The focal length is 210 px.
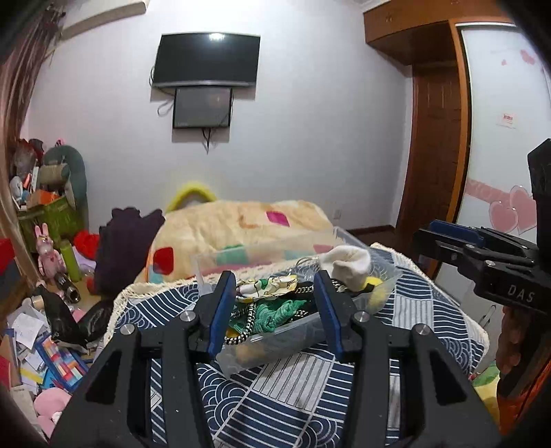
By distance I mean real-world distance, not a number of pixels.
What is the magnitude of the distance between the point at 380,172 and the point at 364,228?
0.642m

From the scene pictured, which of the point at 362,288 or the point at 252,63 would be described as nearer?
the point at 362,288

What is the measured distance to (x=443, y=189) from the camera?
61.85 inches

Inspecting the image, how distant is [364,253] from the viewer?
261 mm

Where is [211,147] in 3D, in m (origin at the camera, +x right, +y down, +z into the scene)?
(-0.457, -0.537, 1.398)

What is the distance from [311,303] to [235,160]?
56.29 inches

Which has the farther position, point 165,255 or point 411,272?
point 165,255

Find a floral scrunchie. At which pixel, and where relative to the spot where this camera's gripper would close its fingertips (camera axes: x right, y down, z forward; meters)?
(267, 286), offset (-0.009, 0.030, 0.079)

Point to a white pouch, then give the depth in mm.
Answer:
(348,264), 242 mm

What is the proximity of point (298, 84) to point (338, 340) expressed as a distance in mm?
1754

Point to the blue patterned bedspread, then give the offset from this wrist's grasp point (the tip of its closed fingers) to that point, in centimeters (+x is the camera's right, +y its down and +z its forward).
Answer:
[296, 389], offset (2.3, 15.0, 4.9)

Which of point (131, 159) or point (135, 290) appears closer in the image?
point (135, 290)

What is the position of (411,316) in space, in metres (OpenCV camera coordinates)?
(0.213, 0.146, 0.259)

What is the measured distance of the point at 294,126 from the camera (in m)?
1.534

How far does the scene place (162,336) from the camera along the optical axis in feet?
0.219

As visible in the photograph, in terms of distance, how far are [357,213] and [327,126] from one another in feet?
3.123

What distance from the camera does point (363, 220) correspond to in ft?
7.054

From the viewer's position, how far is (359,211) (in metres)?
2.079

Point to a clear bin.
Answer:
[265, 252]

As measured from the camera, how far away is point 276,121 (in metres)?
1.474

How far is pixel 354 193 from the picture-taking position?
77.61 inches
